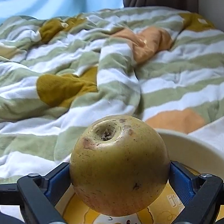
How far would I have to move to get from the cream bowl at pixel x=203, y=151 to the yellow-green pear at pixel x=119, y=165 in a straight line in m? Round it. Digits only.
0.11
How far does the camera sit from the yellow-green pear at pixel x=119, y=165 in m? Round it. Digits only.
0.11
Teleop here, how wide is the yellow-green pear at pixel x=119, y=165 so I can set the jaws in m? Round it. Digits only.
0.06
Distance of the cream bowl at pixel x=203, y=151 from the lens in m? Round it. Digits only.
0.19
